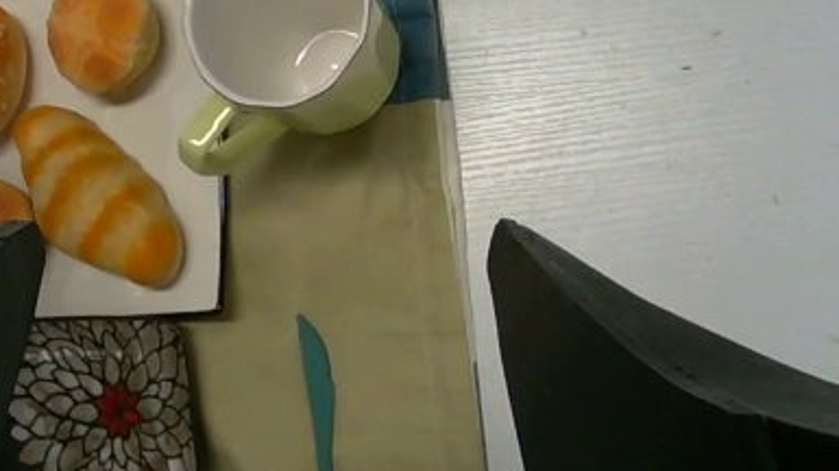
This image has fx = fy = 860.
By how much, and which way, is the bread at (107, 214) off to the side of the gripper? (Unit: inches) 3.7 in to the left.
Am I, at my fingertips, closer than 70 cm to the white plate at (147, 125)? yes
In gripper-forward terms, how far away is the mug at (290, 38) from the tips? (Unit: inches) It's 9.5 in.
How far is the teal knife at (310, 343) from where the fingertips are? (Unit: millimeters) About 303 mm.
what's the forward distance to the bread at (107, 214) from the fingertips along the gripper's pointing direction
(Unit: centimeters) 17.1 cm forward.
